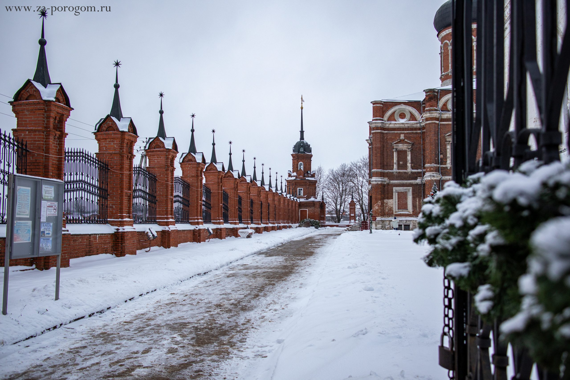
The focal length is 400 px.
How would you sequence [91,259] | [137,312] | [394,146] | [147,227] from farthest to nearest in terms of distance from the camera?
[394,146] → [147,227] → [91,259] → [137,312]

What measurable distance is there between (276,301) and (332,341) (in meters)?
3.02

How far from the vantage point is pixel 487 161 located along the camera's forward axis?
2254 mm

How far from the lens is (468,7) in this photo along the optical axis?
2654mm

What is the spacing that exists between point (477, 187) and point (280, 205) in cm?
4172

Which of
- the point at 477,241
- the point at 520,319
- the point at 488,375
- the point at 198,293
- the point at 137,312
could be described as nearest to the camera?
the point at 520,319

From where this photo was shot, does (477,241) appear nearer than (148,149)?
Yes

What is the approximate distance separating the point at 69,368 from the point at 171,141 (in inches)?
470

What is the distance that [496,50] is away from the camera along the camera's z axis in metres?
2.14

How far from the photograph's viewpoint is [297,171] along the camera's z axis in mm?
69875

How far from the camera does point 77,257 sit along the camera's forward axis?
1004 centimetres

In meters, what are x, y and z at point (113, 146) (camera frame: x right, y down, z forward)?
(-5.10, -1.28, 11.94)

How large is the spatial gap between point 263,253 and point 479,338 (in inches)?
568

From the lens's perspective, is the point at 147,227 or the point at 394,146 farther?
the point at 394,146

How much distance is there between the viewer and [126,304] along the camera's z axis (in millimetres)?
6961

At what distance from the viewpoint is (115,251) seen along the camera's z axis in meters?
11.6

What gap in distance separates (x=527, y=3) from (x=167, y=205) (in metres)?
14.5

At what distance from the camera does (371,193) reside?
36.5 m

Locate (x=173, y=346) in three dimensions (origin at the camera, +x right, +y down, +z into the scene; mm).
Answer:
(-1314, 1847, 4730)

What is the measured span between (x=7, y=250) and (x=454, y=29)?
6257 millimetres

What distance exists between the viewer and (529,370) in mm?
1561

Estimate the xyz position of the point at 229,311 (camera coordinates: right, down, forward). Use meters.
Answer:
(-0.90, 1.97, 6.48)

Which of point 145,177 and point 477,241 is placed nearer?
point 477,241
